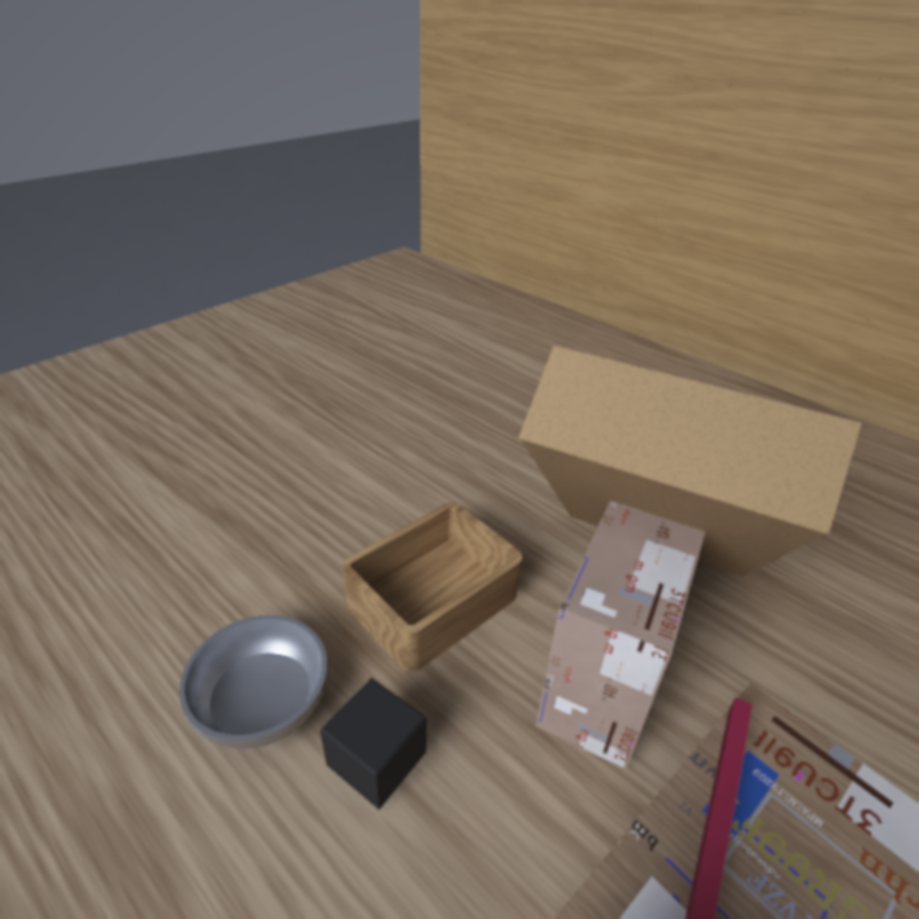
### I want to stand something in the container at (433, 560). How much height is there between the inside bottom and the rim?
34 mm

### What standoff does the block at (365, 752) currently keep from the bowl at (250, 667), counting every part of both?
20 mm

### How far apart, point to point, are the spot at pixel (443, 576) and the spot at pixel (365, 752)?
155 mm

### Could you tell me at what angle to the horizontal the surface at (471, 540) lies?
90°

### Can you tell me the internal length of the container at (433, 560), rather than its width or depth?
90 mm

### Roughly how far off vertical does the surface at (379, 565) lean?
0°

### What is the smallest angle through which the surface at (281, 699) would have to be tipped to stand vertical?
90°

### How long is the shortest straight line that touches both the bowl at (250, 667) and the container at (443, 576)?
35 mm

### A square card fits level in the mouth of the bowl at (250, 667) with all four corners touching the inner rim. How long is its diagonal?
75 mm

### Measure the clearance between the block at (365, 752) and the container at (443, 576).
34 mm

